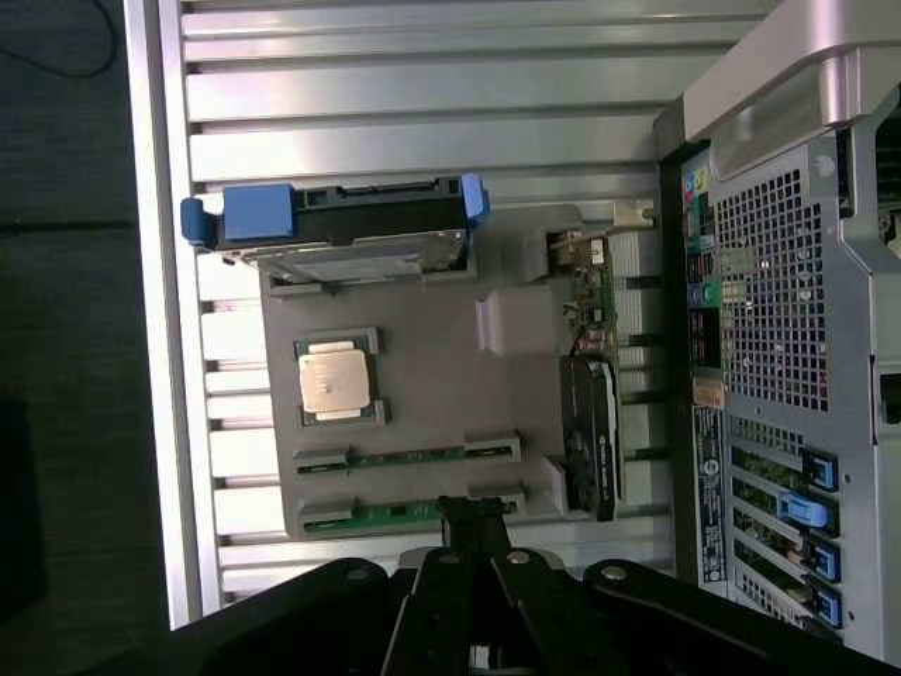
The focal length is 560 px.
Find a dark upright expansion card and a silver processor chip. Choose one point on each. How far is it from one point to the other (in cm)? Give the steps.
Dark upright expansion card: at (589, 423), depth ≈ 30.7 cm
Silver processor chip: at (335, 382), depth ≈ 35.4 cm
Difference across the image ≈ 15.1 cm
Depth difference = 35.4 - 30.7 = 4.7 cm
Straight-line distance = √(difference across the image² + depth difference²) = √(15.1² + 4.7²) = 15.8 cm
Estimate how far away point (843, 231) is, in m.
0.228
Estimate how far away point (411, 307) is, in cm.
36.8
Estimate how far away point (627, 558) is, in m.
0.386
